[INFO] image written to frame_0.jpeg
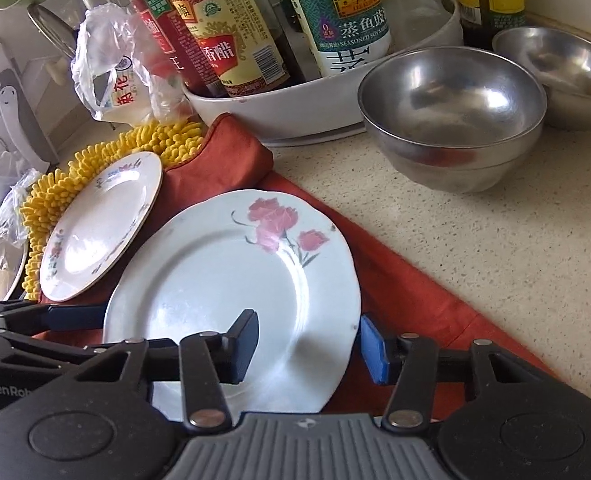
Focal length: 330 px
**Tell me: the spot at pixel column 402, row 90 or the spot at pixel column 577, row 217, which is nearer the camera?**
the spot at pixel column 577, row 217

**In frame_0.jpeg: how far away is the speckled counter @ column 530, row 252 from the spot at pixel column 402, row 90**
around 13.1 cm

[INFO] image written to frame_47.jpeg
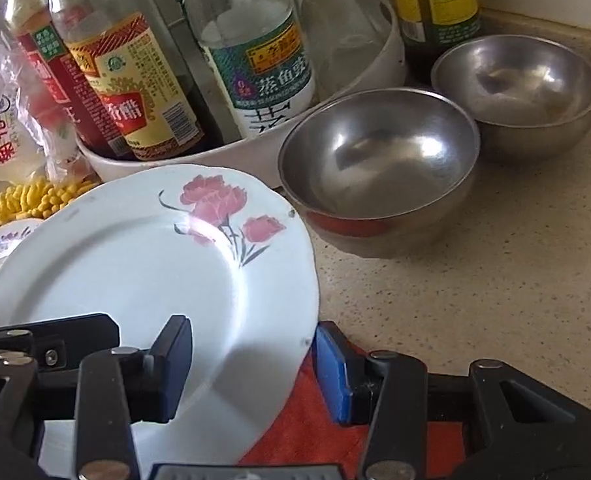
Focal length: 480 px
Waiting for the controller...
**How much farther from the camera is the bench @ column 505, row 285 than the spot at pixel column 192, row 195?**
around 5.0 cm

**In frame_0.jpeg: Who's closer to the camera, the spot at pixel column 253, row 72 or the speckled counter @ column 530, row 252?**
the speckled counter @ column 530, row 252

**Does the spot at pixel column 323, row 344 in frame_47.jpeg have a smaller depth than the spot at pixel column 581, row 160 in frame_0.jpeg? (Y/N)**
Y

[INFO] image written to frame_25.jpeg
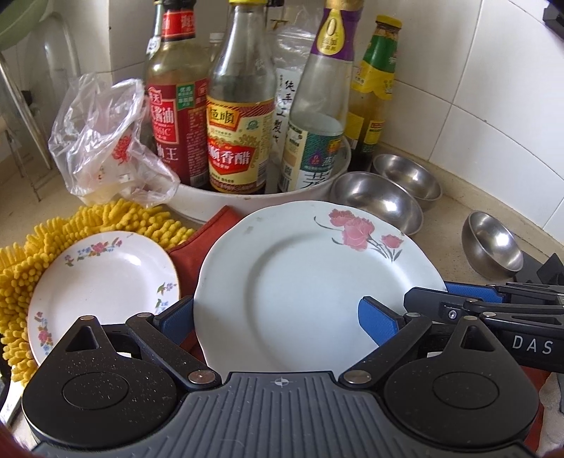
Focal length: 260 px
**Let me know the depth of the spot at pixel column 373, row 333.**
around 13.0 cm

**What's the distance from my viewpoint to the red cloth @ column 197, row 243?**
around 26.3 cm

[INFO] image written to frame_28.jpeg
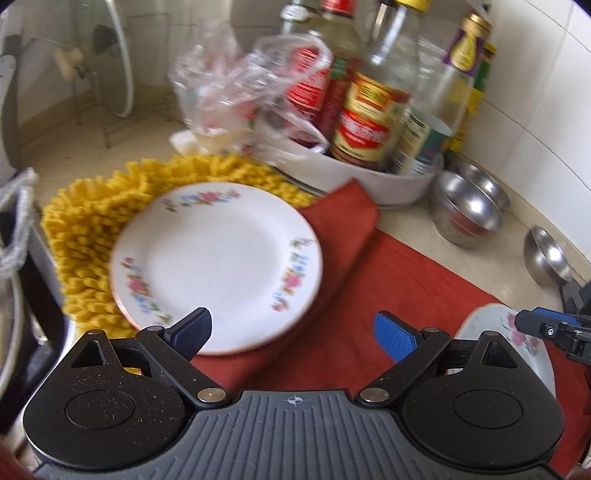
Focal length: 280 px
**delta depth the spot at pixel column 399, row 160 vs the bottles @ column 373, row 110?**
around 7.6 cm

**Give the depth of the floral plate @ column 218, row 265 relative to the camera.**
around 22.6 cm

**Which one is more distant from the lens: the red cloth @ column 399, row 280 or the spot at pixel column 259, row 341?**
the red cloth @ column 399, row 280

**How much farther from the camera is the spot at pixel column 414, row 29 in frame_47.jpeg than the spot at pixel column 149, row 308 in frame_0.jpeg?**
14.0 cm

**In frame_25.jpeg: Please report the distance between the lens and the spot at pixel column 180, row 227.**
around 28.6 cm

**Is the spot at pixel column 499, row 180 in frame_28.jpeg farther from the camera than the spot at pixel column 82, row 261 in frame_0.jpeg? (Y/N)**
Y

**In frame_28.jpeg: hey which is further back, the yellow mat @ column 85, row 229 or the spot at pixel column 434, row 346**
the yellow mat @ column 85, row 229

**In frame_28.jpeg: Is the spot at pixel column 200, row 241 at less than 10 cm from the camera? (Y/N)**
N

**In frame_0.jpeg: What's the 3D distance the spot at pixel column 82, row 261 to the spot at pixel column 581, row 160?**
around 42.3 cm

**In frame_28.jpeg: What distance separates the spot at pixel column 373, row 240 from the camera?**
around 30.0 cm

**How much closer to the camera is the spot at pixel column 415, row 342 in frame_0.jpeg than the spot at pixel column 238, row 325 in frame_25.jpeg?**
5.2 cm

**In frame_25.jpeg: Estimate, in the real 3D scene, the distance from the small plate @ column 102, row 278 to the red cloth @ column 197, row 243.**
around 10.9 cm

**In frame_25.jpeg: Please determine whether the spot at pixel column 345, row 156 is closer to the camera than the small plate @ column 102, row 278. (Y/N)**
N

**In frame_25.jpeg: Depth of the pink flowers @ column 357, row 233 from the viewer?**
around 19.8 cm

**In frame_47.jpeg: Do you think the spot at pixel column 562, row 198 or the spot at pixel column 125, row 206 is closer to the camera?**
the spot at pixel column 125, row 206

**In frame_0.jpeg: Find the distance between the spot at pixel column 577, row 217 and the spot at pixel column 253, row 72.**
around 24.7 cm

